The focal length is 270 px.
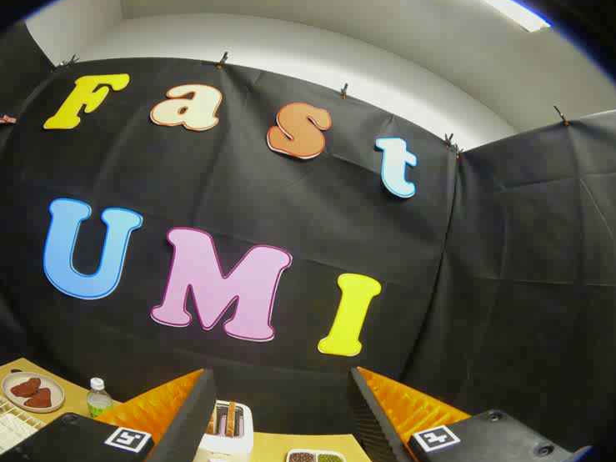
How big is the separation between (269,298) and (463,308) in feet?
2.103

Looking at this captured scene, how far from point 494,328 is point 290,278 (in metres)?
0.667

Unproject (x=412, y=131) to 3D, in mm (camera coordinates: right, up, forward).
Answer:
(418, 467, 976)

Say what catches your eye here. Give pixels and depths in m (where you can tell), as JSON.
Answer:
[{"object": "round speckled plate", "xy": [32, 391]}, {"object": "cream toaster", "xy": [223, 451], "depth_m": 0.289}, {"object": "small clear bottle", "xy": [98, 396]}, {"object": "small square black-and-white marker tag", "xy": [128, 439], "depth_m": 0.046}]

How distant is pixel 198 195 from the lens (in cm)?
69.5

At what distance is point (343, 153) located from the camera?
34.21 inches

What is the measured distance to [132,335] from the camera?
0.562 meters

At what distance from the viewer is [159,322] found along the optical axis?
0.596 metres

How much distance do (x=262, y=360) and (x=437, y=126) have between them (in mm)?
1283

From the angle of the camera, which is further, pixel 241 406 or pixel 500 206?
pixel 500 206

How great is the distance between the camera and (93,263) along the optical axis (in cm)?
56.1

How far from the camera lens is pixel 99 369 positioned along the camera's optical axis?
500mm

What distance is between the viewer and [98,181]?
60.2cm

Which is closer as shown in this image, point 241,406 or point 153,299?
point 241,406

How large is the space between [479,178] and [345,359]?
907 mm

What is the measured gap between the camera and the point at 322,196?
820mm

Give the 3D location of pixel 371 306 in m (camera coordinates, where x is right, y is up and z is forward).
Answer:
(0.202, -0.266, 0.810)

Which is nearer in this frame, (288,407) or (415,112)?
(288,407)
